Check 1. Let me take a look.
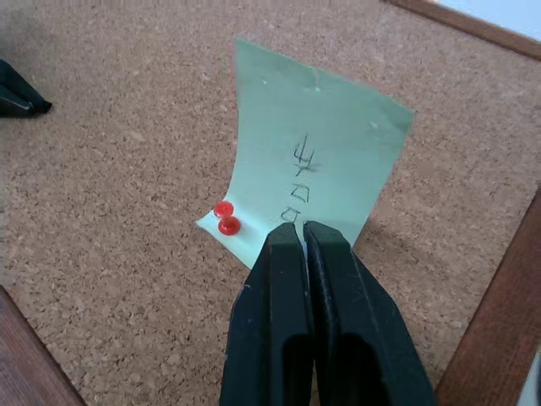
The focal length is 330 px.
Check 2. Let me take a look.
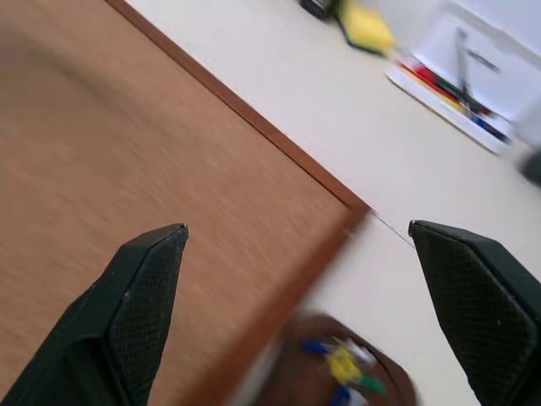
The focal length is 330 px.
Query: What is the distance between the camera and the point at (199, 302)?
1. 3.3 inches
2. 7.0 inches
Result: 2.
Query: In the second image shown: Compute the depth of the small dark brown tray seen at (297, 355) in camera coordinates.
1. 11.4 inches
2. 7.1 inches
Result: 2.
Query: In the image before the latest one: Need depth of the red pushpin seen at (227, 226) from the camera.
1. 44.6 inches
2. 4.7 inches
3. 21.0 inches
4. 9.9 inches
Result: 2.
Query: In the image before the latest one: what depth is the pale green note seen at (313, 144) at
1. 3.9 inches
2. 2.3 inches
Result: 1.
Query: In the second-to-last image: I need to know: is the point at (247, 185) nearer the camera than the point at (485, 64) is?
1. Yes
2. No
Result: 1.
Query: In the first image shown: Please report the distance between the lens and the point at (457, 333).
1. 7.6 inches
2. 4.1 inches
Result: 2.
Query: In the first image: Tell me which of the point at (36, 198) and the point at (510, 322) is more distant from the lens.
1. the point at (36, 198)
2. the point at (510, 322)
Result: 1.
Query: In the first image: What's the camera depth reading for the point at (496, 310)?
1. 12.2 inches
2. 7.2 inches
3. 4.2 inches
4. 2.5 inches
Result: 3.
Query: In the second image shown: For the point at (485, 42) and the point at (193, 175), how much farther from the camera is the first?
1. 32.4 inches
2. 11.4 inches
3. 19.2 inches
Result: 2.
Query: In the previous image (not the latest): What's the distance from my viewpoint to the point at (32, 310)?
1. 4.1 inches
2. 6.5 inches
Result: 1.
